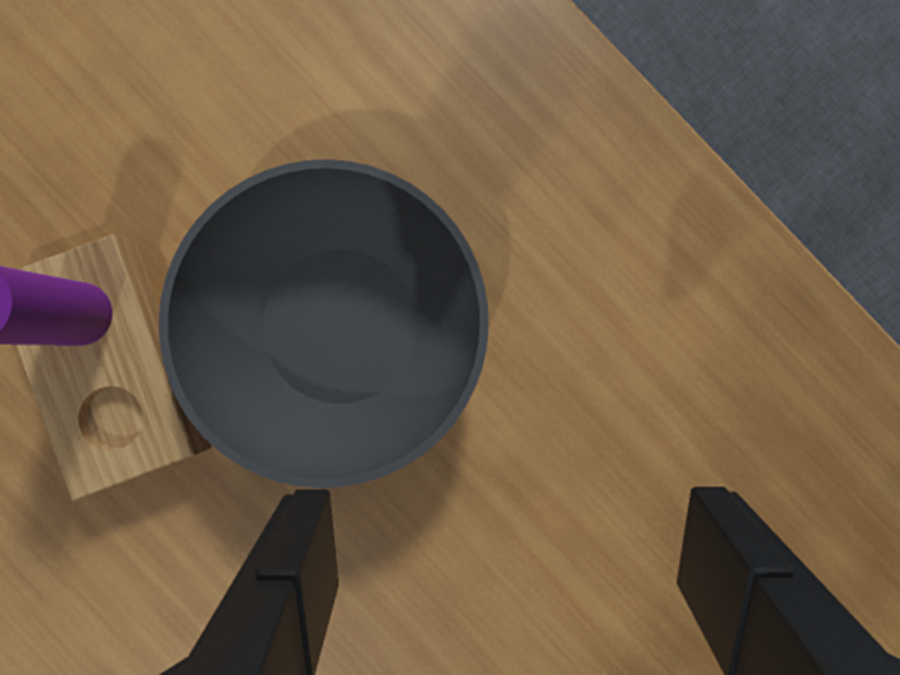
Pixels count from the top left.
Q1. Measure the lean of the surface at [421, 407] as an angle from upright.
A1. 47°

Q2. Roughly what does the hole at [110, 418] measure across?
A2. 0.02 m

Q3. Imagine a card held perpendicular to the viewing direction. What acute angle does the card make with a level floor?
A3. 2°

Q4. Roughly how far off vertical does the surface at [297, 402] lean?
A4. 61°

